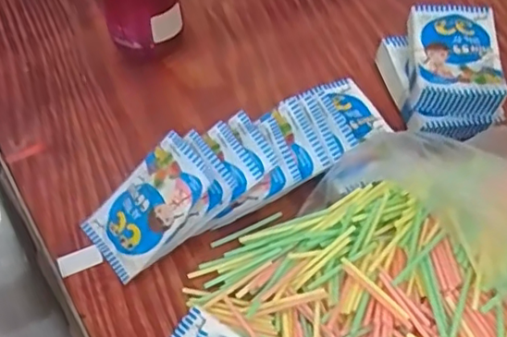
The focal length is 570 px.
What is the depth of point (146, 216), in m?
0.423
